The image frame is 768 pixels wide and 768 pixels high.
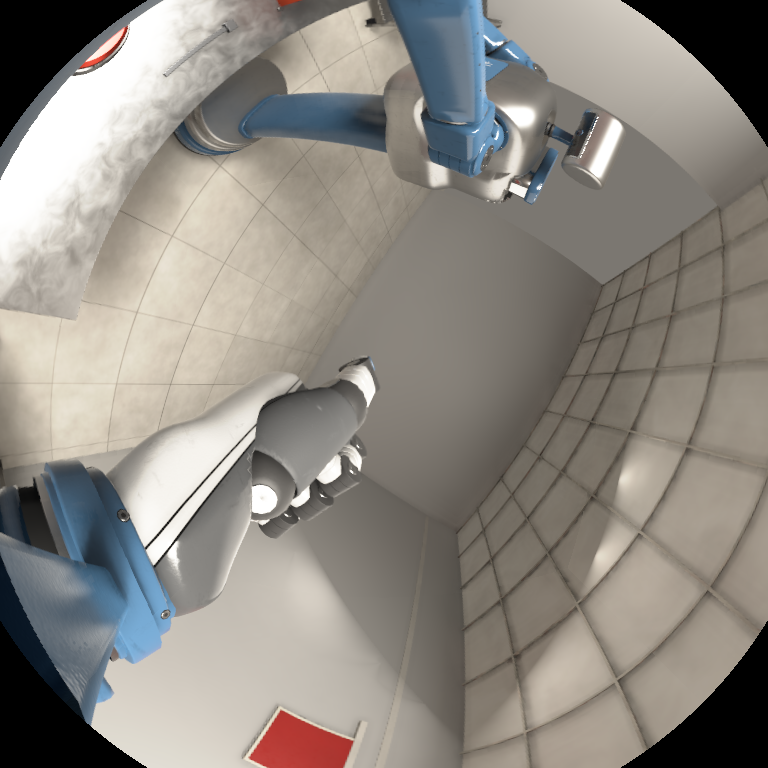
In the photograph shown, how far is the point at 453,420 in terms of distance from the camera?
3533 millimetres

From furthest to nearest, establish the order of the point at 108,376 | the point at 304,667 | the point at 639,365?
the point at 639,365 > the point at 108,376 > the point at 304,667

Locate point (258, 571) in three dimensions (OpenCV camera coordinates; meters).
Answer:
(-0.835, 1.248, 1.373)

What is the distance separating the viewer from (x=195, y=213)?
3.620ft

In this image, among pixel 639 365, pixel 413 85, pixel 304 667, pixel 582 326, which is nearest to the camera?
pixel 413 85

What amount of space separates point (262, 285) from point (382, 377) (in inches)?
82.64

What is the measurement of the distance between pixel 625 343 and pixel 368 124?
2822mm

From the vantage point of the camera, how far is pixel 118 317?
39.29 inches

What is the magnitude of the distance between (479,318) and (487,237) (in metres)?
1.30

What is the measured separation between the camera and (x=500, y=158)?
17.65 inches

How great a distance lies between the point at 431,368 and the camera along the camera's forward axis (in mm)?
3595

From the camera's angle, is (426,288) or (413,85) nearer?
(413,85)

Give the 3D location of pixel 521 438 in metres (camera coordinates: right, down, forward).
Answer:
(1.880, 0.745, 3.342)

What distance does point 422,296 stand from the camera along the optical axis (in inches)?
142.54

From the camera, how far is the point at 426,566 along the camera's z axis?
7.870 feet

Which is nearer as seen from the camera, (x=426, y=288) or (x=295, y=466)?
(x=295, y=466)

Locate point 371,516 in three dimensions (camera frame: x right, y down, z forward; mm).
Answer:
(-142, 1505, 2838)

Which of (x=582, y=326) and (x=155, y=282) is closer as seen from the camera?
(x=155, y=282)

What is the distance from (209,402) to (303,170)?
2.17 meters

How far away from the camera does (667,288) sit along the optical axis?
56.10 inches

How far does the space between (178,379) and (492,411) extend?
3536 mm

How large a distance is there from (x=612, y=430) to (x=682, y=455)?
0.88 meters

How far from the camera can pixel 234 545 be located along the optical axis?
0.07 metres
